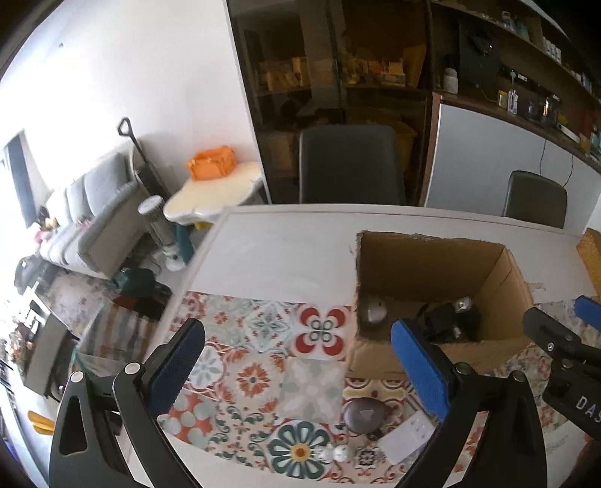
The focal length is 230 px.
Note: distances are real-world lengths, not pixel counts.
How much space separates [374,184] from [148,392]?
88.7 cm

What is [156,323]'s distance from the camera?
46.3 cm

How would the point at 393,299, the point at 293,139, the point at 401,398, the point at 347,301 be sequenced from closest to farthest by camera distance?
1. the point at 401,398
2. the point at 393,299
3. the point at 347,301
4. the point at 293,139

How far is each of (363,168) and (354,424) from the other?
798 millimetres

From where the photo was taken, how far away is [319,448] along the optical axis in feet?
0.730

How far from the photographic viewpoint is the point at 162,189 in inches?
60.87

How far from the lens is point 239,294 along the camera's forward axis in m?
0.434

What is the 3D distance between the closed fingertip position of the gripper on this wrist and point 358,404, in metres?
0.216

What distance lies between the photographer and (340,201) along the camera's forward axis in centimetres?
86.0

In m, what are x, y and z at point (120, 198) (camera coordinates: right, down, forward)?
(-1.383, -0.444, 1.370)

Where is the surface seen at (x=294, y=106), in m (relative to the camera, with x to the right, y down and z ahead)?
(-0.018, -0.706, 0.928)

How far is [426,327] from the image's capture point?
0.316 meters

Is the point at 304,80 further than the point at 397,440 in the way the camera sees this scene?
Yes

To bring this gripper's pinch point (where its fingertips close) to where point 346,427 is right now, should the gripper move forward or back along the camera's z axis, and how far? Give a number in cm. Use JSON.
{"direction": "forward", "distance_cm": 11.0}

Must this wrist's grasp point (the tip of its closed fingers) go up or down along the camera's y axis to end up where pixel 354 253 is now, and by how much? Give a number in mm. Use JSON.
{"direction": "up", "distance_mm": 38}

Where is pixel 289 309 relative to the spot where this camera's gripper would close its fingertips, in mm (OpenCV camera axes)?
(-15, 61, 268)

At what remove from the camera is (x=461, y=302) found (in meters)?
0.278

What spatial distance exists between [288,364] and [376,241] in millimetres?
224

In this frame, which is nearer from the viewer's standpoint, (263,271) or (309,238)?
(263,271)

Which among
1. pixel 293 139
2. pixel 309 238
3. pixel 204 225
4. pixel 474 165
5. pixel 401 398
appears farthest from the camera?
pixel 204 225

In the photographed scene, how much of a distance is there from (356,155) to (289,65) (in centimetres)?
56.6

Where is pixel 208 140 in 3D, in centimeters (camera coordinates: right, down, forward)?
(-63.8, -81.2, 140.8)

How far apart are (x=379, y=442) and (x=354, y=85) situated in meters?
1.161

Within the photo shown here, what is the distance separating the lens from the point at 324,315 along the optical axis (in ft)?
1.253

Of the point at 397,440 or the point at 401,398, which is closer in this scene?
the point at 397,440

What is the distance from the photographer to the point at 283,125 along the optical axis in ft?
3.330

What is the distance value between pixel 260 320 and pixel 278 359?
0.080 metres
